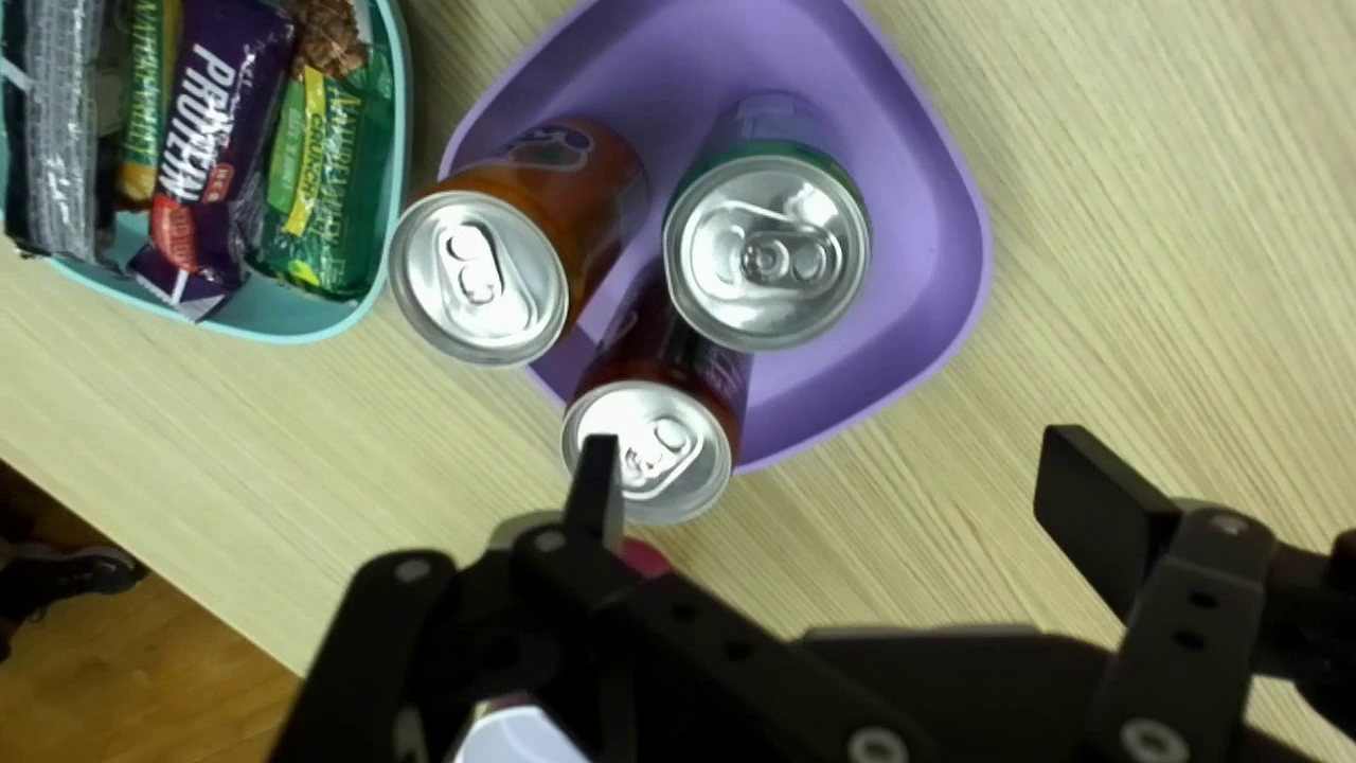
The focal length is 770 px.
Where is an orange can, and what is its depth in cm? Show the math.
Location: (511, 240)
Endpoints: (457, 171), (587, 301)
Span in the image = √((587 - 457)² + (301 - 171)²) = 184 px
True span ≈ 5.0 cm
Depth = focal length × true span / span in the image = 770 × 5.0 / 184 = 20.9 cm
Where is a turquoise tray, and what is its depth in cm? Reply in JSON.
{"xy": [270, 314], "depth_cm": 34.1}
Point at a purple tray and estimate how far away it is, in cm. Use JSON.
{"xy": [642, 65], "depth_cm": 28.3}
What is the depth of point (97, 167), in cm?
28.6
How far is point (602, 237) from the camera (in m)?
0.24
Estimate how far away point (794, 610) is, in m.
0.41
